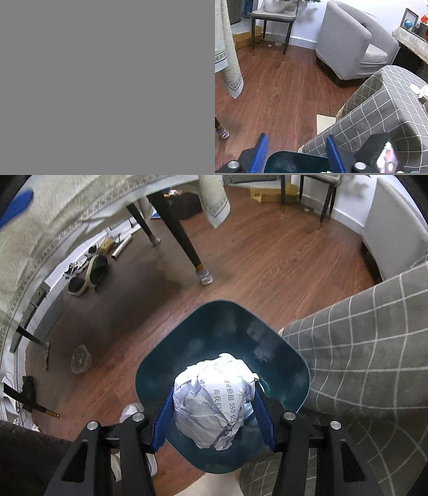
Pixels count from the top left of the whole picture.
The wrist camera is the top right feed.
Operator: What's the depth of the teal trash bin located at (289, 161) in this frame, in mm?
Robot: Approx. 399 millimetres
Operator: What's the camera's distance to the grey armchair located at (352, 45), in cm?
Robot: Approx. 102.7 centimetres
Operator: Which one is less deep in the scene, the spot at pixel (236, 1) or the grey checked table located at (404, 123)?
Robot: The grey checked table located at (404, 123)
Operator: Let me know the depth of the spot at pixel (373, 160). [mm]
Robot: Approx. 134 millimetres
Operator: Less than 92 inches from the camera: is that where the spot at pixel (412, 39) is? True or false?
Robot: True
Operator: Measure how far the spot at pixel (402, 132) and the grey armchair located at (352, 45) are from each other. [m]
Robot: Approx. 0.865 metres
